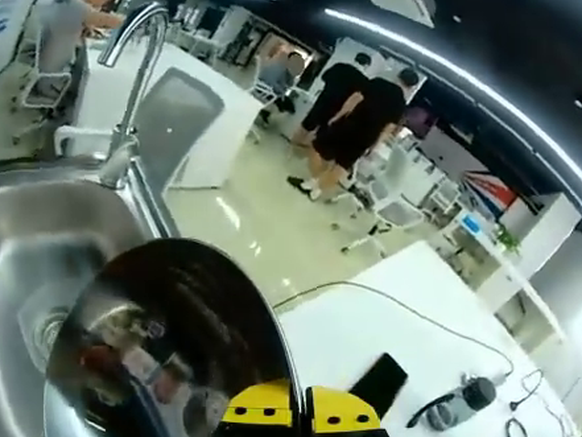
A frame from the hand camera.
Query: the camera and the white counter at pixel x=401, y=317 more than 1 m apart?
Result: no
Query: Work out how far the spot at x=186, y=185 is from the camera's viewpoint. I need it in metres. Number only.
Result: 1.92
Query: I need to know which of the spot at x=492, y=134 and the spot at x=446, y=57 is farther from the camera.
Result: spot at x=492, y=134
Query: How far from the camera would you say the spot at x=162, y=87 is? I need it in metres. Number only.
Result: 0.86
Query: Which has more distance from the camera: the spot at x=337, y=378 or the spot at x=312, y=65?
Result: spot at x=312, y=65
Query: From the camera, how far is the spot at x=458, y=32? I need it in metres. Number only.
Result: 2.20
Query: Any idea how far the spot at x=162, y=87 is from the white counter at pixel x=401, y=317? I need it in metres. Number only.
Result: 1.06
